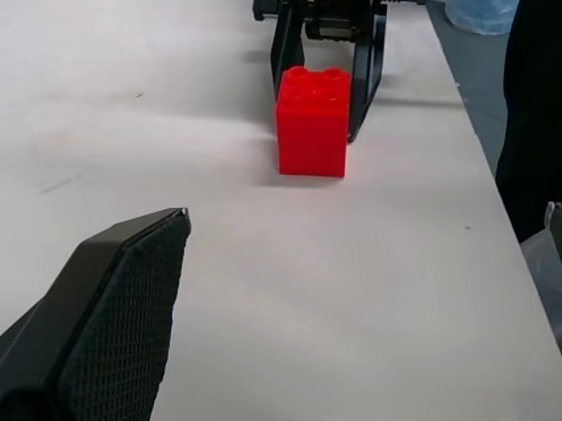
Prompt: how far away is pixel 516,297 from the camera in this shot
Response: 18.1 centimeters.

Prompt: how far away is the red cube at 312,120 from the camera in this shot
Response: 21.2 centimeters.

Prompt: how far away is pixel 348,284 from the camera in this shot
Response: 18.8 centimeters.

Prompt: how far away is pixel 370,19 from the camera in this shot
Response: 26.1 centimeters.

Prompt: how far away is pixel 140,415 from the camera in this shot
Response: 7.9 centimeters.

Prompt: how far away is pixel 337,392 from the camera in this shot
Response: 15.8 centimeters.

